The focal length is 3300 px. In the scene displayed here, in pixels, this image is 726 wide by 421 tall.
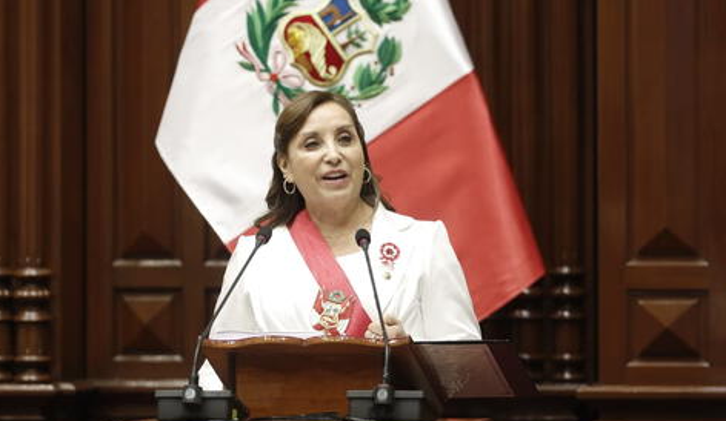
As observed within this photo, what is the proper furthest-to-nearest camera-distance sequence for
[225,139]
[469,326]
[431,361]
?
[225,139], [469,326], [431,361]

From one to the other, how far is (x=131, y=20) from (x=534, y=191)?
153 cm

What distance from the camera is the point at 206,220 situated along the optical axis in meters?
10.7

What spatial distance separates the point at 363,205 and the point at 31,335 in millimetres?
1985

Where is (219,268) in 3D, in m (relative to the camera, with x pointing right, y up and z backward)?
(-0.48, -0.19, -11.04)

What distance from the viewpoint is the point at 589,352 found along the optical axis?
413 inches

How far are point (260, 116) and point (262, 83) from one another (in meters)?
0.13

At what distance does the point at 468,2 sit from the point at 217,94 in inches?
38.5

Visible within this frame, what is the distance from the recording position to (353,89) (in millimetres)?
10459

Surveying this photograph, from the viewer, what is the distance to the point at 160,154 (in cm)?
1053

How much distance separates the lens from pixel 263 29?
414 inches

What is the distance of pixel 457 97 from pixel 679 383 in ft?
3.63

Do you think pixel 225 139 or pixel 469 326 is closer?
pixel 469 326

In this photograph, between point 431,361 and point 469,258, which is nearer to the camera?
point 431,361

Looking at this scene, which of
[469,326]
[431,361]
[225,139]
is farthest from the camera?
[225,139]

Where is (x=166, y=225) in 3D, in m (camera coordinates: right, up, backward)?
(-0.66, -0.05, -11.10)

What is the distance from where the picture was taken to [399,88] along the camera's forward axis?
408 inches

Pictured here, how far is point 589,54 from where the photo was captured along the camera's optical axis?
10.7 m

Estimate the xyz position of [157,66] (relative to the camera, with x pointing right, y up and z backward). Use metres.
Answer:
(-0.69, 0.48, -11.12)

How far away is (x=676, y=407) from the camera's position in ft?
33.2

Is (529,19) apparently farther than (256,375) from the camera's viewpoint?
Yes

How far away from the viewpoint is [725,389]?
32.8 ft

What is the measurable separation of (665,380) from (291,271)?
6.13 ft
